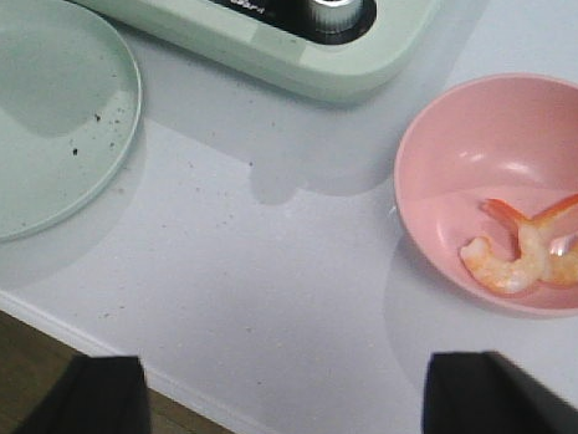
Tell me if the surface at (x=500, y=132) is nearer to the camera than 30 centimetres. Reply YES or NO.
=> NO
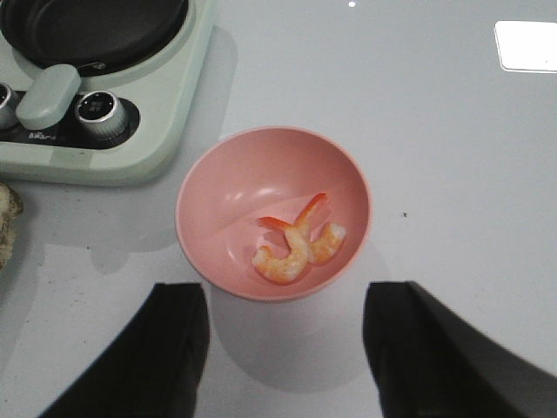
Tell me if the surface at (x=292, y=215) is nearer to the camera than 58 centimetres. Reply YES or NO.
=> YES
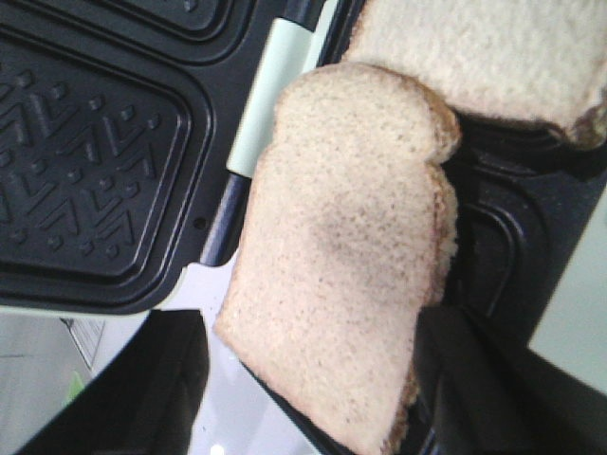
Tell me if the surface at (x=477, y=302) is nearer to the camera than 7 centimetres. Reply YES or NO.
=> NO
